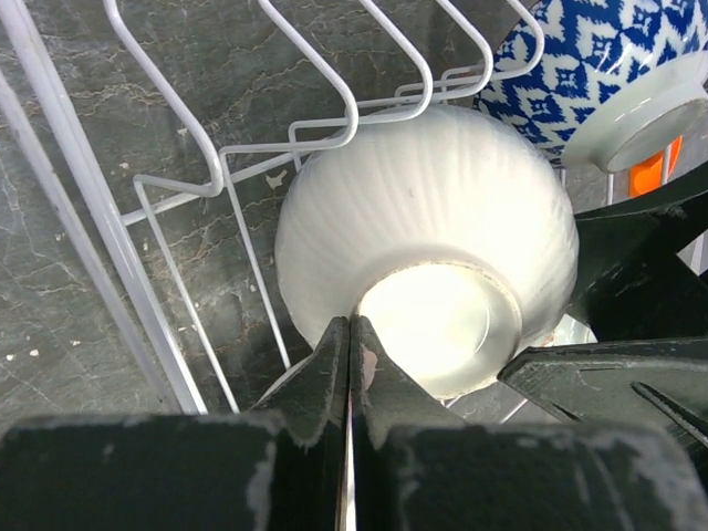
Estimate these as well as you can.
Question: the depth at the spot at pixel (570,72)? Reply in plain English.
Answer: I'd say 18.1 cm.

Question: distance camera the spot at pixel (320,37)
Reply in plain English.
Answer: Roughly 21.5 cm.

Question: Using depth, how far is the spot at pixel (80,454) from the spot at pixel (405,393)? Reply in plain English.
Answer: 6.2 cm or so.

Question: how far between the spot at pixel (320,37) and the spot at pixel (221,210)
Reply in plain English.
Answer: They're about 9.0 cm apart.

Question: If I'm looking through this camera, how far away is the spot at pixel (80,454)? Reply in plain English.
Answer: It's roughly 3.2 cm from the lens.

Question: Is the spot at pixel (221,210) more than 49 cm from where the picture was taken?
Answer: no

Question: what is distance of the spot at pixel (405,393) to the camera
Reply in plain English.
Answer: 8.7 cm or so.

